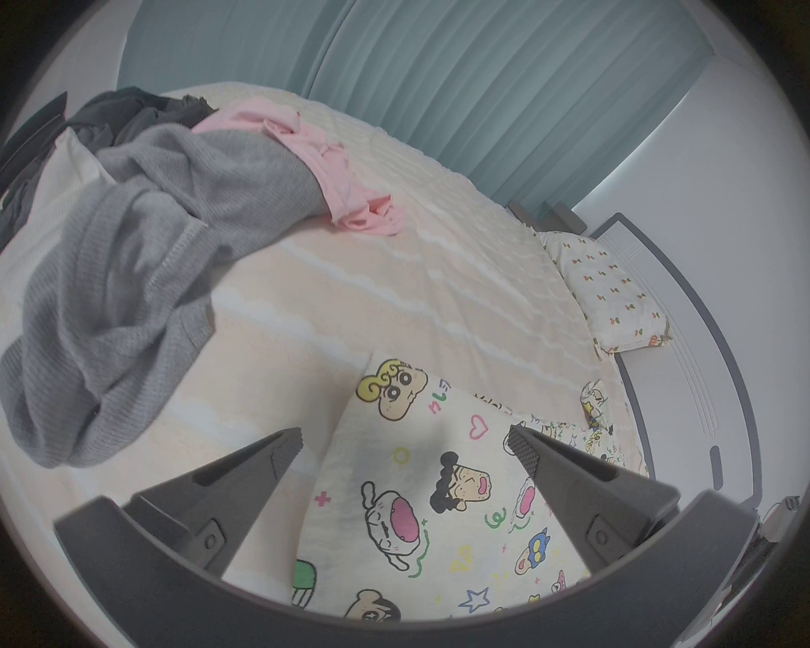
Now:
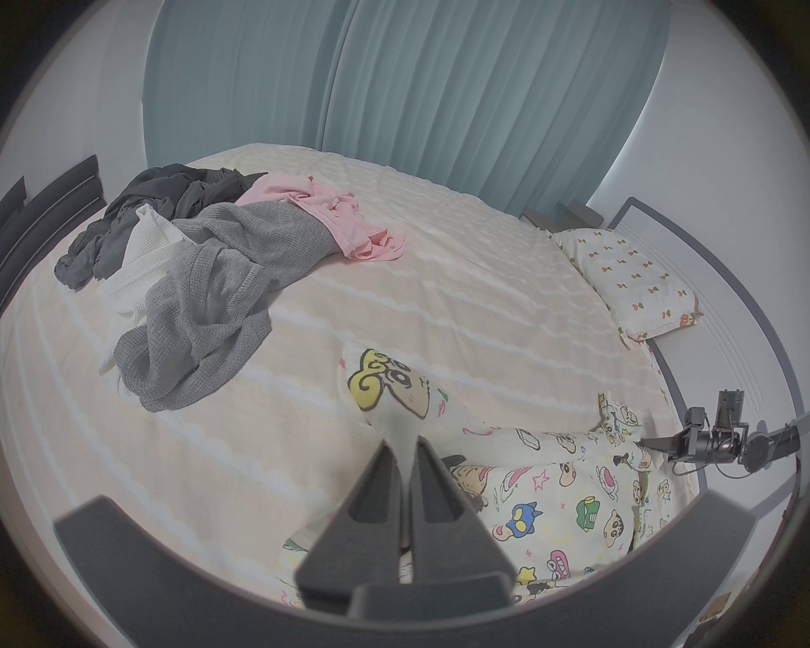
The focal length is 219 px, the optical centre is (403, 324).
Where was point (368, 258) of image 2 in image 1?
[361, 229]
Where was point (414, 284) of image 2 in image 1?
[419, 272]
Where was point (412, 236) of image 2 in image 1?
[413, 210]
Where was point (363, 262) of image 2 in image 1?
[353, 233]
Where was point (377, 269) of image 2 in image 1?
[372, 245]
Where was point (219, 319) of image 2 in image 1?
[130, 315]
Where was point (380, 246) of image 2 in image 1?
[377, 215]
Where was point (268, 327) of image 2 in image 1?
[210, 328]
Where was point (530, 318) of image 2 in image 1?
[531, 326]
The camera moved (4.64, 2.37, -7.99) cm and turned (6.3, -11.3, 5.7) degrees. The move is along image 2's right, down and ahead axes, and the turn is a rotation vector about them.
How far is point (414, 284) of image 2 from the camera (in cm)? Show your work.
In image 1: (419, 272)
Lens distortion: small
With the camera's turn undone = (419, 272) rotated by (-6.3, 11.3, -5.7) degrees = (459, 292)
Disparity in x = 459 - 414 = 45 px
Pixels from centre = 459 - 403 = 56 px
Depth = (focal length · move right - pixels from centre · move ahead) / disparity = (219 · 4.64 - 56 · (-7.99)) / 45 = (1016.16 - (-447.44)) / 45 = 1463.6 / 45 = 32.5 cm
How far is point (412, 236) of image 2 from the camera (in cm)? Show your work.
In image 1: (413, 210)
Lens distortion: too large to triangulate
Depth ≈ 41.8 cm
